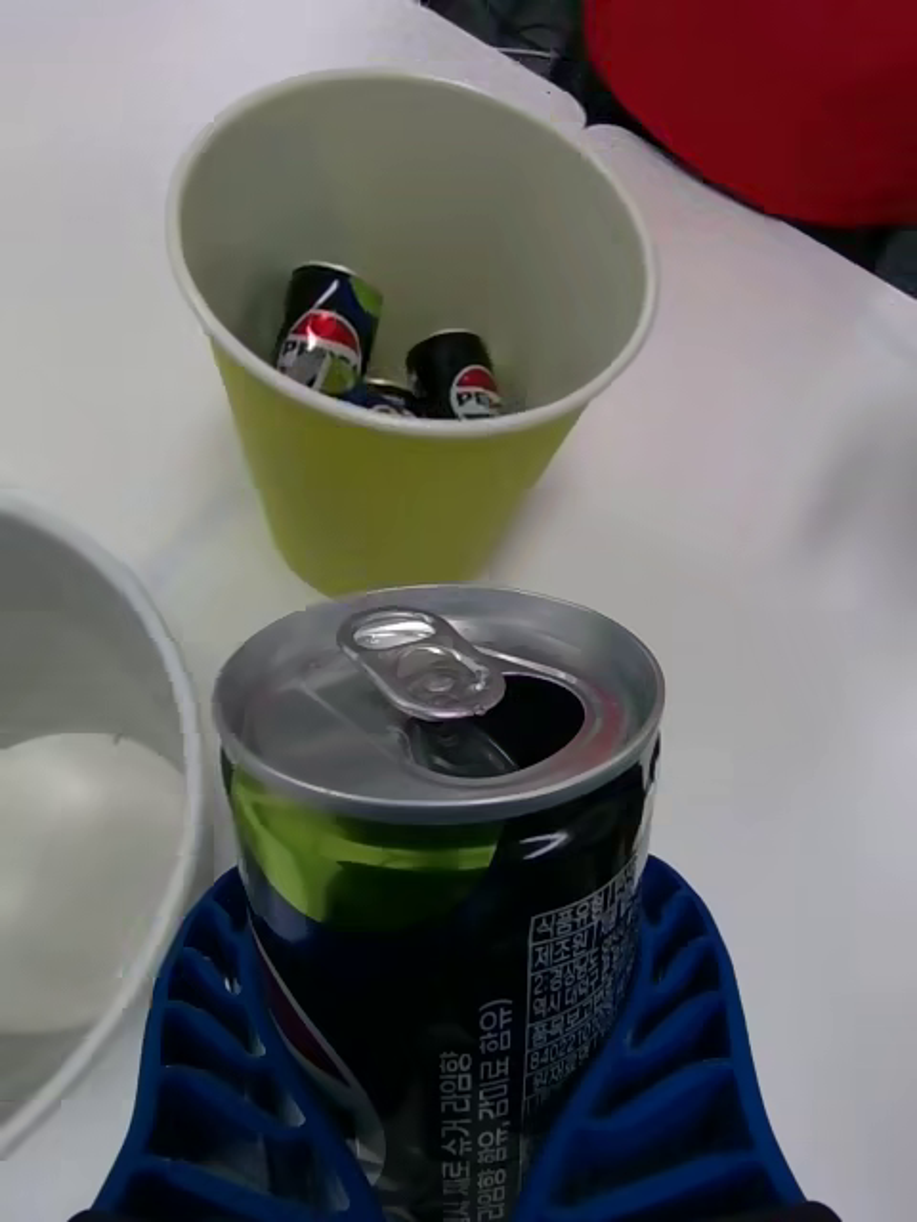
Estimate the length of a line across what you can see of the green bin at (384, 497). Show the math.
Real size ≈ 22.7 cm
Opposite edges: (345, 73), (509, 523)
Size in pixels = √((509 − 345)² + (523 − 73)²) = 479 px
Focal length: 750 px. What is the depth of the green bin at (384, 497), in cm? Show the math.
Distance = focal length × real size ÷ size in pixels = 750 × 22.7 ÷ 479 = 35.5 cm
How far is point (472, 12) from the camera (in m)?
2.133
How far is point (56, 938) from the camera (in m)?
0.390
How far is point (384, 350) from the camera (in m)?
0.466
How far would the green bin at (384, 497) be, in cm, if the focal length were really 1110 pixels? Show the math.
Distance = focal length × real size ÷ size in pixels = 1110 × 22.7 ÷ 479 = 52.6 cm
